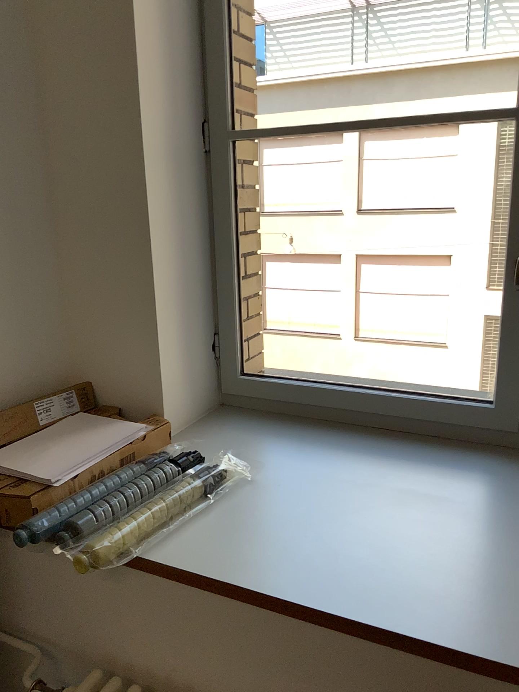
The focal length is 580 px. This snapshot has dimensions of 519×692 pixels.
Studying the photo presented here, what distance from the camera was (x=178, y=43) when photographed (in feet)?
4.84

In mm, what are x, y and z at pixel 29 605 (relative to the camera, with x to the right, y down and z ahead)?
(-495, 578, 1245)

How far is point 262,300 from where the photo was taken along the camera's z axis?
206 centimetres

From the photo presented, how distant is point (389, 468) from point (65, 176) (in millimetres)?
1095

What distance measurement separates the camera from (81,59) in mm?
1387

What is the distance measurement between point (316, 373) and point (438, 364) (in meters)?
0.43

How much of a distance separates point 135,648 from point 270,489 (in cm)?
41

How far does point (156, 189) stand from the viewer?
1441mm

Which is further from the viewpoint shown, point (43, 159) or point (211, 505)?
point (43, 159)

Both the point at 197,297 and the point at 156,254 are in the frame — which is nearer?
the point at 156,254

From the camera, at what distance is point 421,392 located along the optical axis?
5.19 ft

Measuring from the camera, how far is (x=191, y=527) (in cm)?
113

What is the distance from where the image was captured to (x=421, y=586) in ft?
3.10

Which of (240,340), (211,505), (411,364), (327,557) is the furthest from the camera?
(411,364)

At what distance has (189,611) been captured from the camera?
1.04 m

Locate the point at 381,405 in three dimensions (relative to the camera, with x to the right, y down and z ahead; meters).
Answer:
(0.33, 0.18, 1.56)

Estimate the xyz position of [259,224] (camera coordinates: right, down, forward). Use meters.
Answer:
(0.01, -0.59, 2.99)

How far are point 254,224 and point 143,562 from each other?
117 centimetres

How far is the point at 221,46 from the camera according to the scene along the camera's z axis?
1.54m

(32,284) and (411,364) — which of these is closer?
(32,284)

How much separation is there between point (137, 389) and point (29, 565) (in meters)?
0.51

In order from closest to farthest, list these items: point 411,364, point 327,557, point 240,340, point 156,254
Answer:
point 327,557
point 156,254
point 240,340
point 411,364

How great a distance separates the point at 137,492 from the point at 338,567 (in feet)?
1.43
